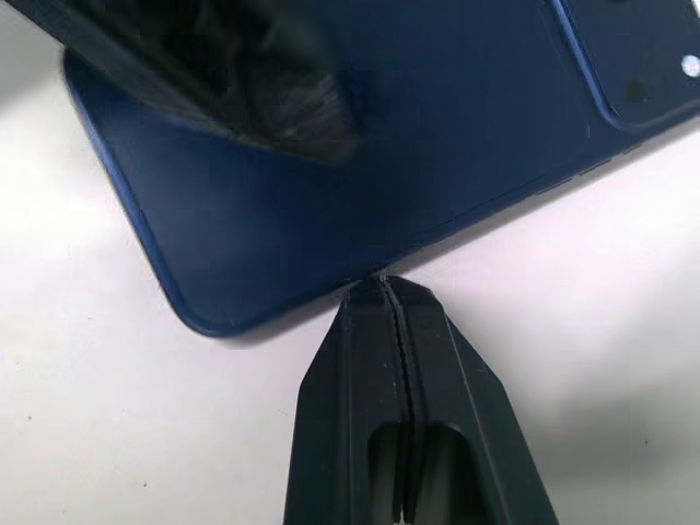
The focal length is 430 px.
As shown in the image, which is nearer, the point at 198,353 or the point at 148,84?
the point at 148,84

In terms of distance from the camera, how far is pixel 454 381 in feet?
0.208

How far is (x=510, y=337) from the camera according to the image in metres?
0.103

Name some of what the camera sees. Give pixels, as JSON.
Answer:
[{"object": "phone", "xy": [361, 154]}]

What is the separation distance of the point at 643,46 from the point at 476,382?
0.093 meters

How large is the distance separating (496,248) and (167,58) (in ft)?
0.258

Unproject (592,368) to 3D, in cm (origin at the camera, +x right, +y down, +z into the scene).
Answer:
(5.9, 2.5, 10.2)

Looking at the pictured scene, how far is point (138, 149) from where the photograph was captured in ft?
0.309

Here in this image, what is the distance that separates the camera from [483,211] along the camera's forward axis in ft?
0.327

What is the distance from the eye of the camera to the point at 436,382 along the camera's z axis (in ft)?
0.206

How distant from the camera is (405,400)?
0.061 metres

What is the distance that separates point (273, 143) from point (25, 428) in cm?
9.2

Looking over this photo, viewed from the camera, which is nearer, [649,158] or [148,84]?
[148,84]

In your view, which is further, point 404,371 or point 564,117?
point 564,117

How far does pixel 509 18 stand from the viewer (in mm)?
100

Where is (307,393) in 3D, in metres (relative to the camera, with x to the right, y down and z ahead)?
(-0.006, 0.020, 0.065)

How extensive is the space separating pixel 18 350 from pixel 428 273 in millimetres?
100

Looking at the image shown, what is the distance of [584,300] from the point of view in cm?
10.3
